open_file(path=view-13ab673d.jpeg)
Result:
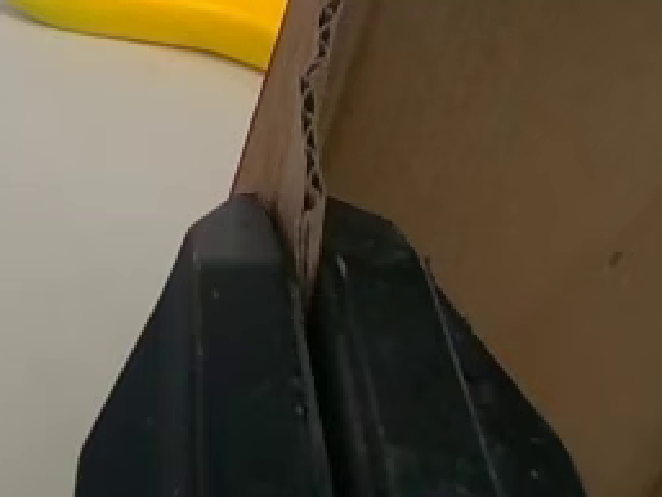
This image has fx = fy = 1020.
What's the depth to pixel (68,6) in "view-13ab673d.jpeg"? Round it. Depth: 44cm.
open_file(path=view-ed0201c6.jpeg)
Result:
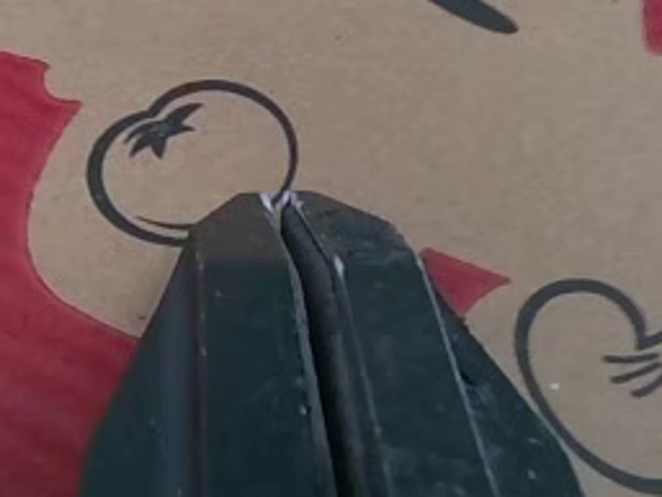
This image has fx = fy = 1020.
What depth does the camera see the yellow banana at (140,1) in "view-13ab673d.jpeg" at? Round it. About 44cm from the camera.
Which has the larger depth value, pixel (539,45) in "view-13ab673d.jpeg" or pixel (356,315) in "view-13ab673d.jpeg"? Pixel (539,45) in "view-13ab673d.jpeg" is the more distant one.
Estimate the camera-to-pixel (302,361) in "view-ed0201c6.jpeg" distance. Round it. Roughly 7cm from the viewpoint.
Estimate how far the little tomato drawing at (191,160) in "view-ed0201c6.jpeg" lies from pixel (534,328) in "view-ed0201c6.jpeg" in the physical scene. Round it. approx 4cm
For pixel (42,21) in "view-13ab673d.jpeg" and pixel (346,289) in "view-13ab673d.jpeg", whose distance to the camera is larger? Farther: pixel (42,21) in "view-13ab673d.jpeg"
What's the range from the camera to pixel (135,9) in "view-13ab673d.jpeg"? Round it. I'd say 44cm.
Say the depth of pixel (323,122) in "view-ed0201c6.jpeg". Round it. The depth is 11cm.
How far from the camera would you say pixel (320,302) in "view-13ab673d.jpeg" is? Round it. 7cm.
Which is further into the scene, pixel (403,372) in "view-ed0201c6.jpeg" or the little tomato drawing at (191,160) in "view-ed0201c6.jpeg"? It's the little tomato drawing at (191,160) in "view-ed0201c6.jpeg".
